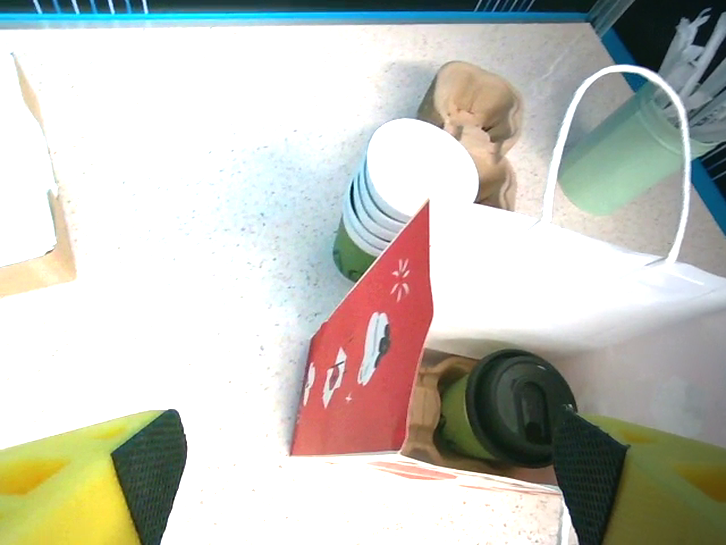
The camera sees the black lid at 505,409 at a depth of 31.6 cm.
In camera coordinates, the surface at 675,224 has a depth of 64.6 cm.
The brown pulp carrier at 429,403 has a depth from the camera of 38.9 cm.
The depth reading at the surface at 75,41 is 48.3 cm.
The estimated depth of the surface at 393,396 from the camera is 18.1 cm.
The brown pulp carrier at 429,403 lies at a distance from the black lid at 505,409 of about 8.6 cm.
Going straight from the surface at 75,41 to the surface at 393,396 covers 54.2 cm.
